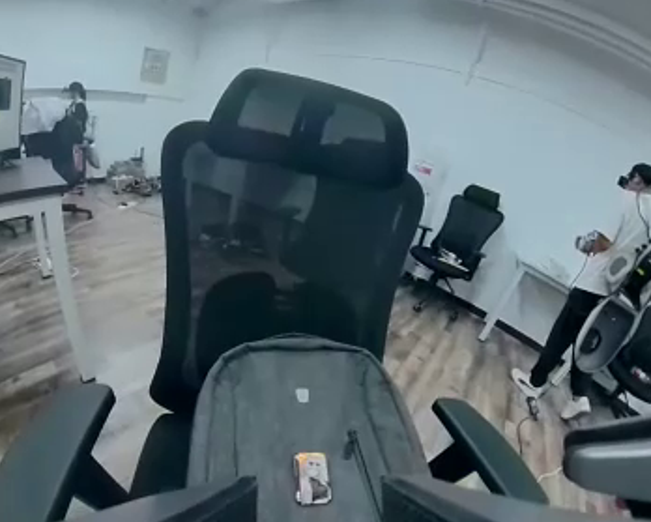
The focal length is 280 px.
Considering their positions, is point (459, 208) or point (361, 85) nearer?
point (459, 208)

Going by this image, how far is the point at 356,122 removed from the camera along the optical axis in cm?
52.6

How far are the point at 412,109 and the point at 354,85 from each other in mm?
750

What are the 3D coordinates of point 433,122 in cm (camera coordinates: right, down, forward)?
(102.9, -139.2, 268.5)

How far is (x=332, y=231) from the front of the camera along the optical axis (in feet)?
1.81

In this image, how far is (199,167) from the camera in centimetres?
48.4

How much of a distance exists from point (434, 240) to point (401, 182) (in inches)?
88.18

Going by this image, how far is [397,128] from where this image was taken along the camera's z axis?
1.712 ft

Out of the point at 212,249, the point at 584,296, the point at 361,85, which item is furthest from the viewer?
the point at 361,85

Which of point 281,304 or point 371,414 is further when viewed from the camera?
point 281,304

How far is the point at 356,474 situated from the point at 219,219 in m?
0.47

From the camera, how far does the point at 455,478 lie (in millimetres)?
348

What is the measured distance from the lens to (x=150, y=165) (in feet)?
14.89

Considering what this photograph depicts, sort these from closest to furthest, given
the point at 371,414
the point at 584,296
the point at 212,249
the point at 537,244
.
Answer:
the point at 371,414, the point at 212,249, the point at 584,296, the point at 537,244

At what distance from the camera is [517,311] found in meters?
2.40

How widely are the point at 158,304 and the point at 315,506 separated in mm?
1541

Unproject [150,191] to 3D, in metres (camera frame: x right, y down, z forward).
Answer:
(-2.512, -1.114, 3.837)

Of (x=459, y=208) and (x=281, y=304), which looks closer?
(x=281, y=304)

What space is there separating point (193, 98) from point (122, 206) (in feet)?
8.20

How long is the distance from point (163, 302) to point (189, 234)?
1275 millimetres

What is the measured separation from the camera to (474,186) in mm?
2494

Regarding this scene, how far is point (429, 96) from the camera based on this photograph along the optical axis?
2670mm

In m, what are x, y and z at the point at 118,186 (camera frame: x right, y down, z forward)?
(-2.992, -1.250, 3.714)
